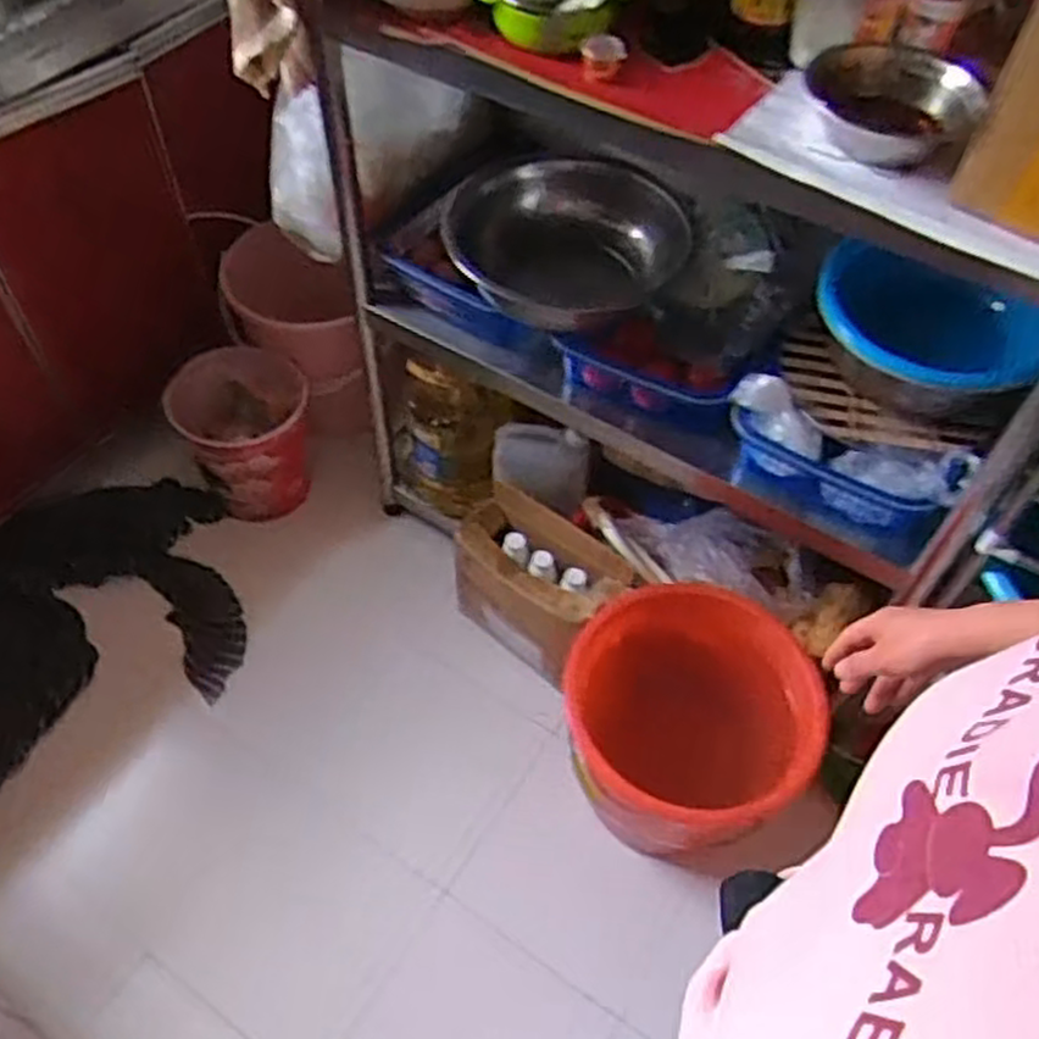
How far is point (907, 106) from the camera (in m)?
0.80
